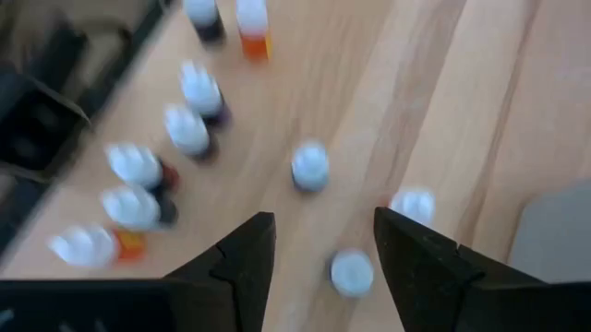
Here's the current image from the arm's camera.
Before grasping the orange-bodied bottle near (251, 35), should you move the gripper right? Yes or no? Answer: no
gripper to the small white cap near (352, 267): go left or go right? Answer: right
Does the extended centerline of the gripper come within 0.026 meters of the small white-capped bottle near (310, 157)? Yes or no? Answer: yes
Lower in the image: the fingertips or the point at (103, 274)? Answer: the point at (103, 274)
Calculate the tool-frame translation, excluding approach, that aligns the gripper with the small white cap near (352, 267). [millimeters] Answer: right: 12 millimeters, down: 27 millimeters
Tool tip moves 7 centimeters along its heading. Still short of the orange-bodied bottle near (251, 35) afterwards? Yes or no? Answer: yes
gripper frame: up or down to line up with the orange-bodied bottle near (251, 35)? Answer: up
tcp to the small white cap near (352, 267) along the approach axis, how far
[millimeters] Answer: 6 millimeters
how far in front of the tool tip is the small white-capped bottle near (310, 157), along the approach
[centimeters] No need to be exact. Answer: 3 centimeters
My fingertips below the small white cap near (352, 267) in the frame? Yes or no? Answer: no
